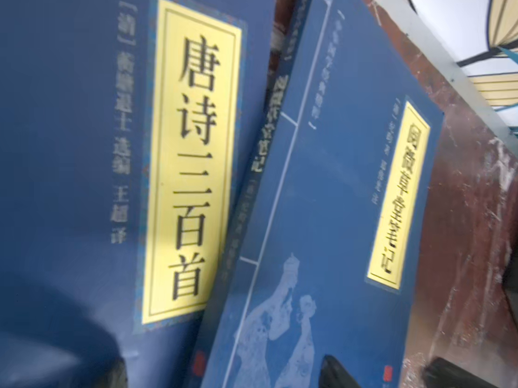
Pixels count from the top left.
The navy book @ (312,294) lies roughly 51 millimeters from the fingertips.
